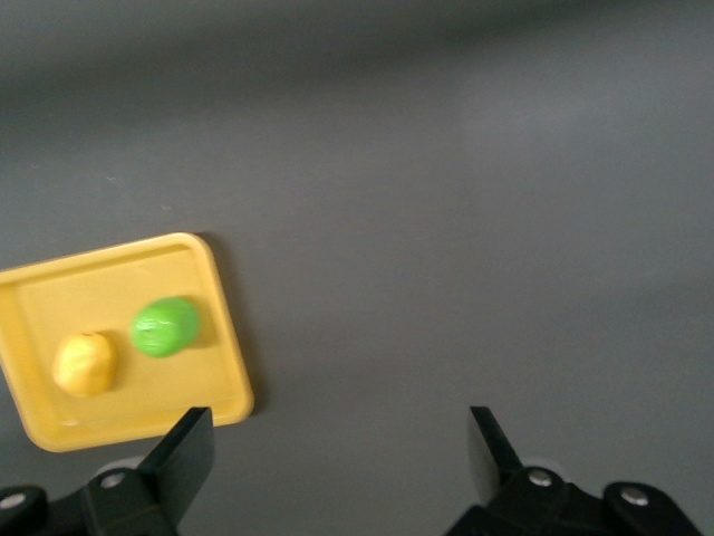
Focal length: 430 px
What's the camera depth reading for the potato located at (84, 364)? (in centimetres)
54.5

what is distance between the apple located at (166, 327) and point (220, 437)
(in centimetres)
18.9

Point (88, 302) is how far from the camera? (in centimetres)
59.0

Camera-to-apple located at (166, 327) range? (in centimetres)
51.8

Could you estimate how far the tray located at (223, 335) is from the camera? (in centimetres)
55.7

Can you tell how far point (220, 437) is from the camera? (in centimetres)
60.3

